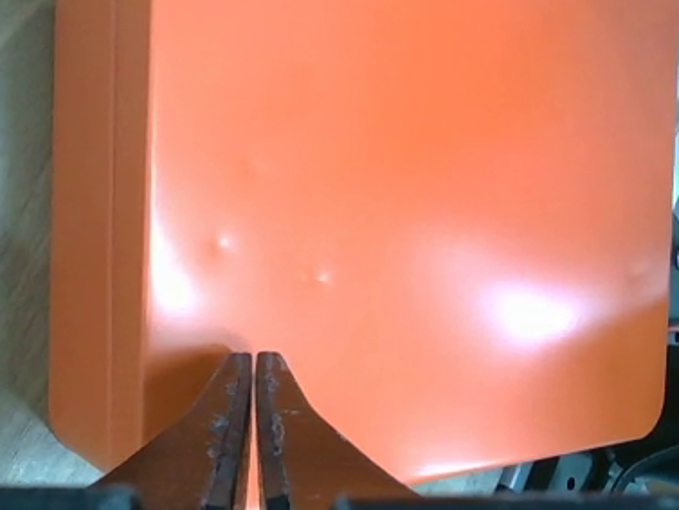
Query: For this image, determine the depth of the point at (651, 152). In centimeters, please.
Result: 25.0 cm
Query: please estimate depth for the point at (449, 182)
In centimeters, please.
Result: 18.9 cm
Query: If you measured from the camera, would the point at (409, 81) or the point at (278, 186) be closer?
Result: The point at (278, 186)
Query: What is the depth value of the point at (258, 191)? In centimeters, please.
Result: 15.2 cm
